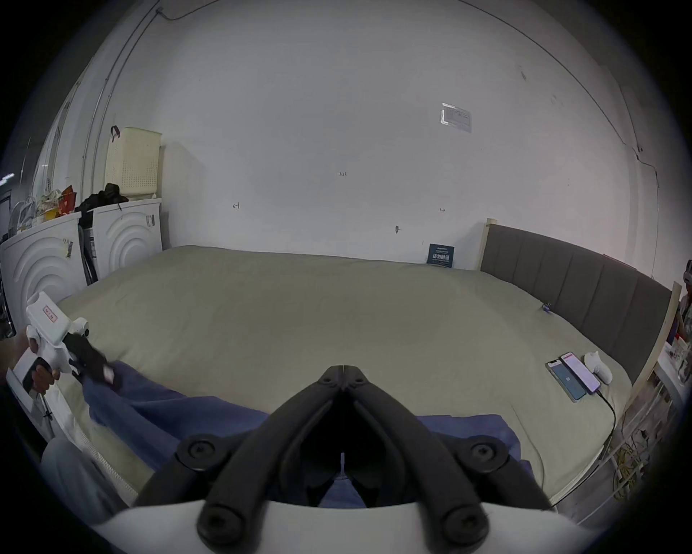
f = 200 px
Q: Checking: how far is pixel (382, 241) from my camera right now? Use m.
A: 1.182 m
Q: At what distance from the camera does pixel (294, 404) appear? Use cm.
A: 7.1 cm
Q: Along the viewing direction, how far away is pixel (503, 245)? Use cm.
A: 91.0 cm
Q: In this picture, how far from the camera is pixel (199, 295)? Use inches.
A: 20.8 in
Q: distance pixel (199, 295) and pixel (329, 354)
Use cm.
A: 45.7 cm
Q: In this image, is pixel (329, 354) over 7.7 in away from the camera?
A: yes
